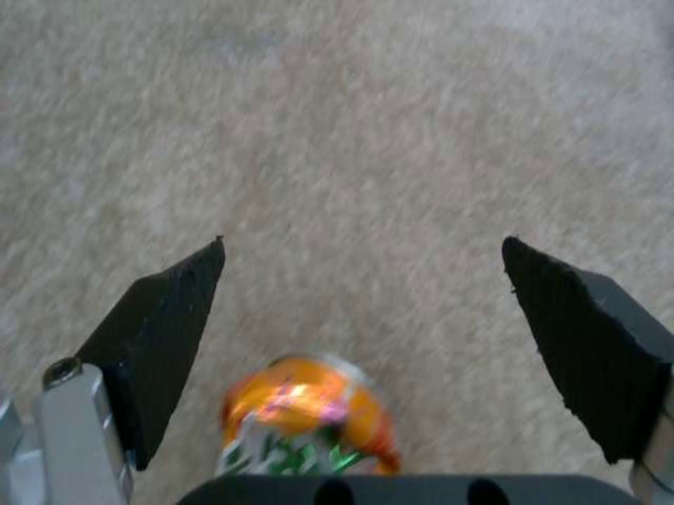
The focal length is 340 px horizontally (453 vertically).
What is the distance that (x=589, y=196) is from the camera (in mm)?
236

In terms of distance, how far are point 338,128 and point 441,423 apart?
154 mm

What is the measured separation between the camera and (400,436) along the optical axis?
159 millimetres

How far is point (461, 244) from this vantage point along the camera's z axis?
0.684 ft

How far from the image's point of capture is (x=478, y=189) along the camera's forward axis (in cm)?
22.8

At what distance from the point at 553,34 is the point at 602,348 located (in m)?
0.324

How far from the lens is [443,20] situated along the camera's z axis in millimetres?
309

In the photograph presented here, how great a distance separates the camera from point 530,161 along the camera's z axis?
0.244 m

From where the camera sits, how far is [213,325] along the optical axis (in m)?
0.169

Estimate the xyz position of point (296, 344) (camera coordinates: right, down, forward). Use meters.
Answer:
(-0.022, 0.035, 0.171)

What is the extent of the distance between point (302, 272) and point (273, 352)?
0.121 feet

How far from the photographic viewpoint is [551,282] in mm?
97

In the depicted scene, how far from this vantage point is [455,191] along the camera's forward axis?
225 millimetres

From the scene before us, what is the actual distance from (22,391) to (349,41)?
0.883 ft

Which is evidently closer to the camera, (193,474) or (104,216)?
(193,474)

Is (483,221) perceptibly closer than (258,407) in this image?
No

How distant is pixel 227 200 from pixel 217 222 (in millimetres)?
12

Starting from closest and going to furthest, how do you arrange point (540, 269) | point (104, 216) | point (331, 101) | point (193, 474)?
point (540, 269)
point (193, 474)
point (104, 216)
point (331, 101)

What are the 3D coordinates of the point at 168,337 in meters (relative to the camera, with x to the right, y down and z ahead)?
(-0.043, 0.016, 0.083)

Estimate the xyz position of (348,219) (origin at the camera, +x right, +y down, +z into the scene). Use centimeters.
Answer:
(0.5, -1.5, 20.6)

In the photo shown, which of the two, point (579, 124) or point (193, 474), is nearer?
point (193, 474)

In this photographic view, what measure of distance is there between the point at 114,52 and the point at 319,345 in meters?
0.222

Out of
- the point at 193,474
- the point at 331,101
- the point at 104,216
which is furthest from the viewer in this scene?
the point at 331,101
